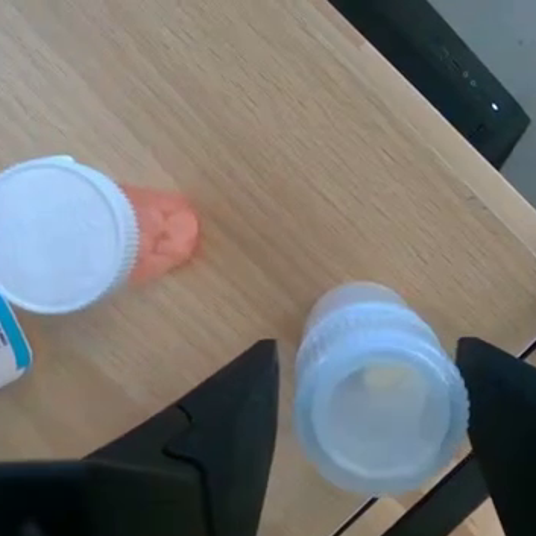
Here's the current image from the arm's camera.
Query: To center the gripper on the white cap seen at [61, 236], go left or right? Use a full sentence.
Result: The white cap seen at [61, 236] lies to the gripper's left.
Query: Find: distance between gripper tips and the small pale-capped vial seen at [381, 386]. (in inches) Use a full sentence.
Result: Measured at the fingertips, my distance to the small pale-capped vial seen at [381, 386] is 0.7 inches.
